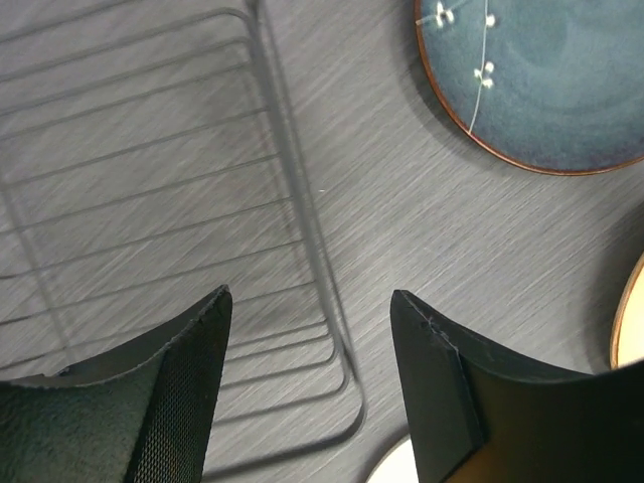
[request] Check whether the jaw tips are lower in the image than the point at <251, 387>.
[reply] No.
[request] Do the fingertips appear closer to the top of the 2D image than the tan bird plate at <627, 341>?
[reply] Yes.
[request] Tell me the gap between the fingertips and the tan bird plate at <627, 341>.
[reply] Something like 0.265 m.
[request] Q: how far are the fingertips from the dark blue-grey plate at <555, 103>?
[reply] The dark blue-grey plate at <555, 103> is 0.229 m away.
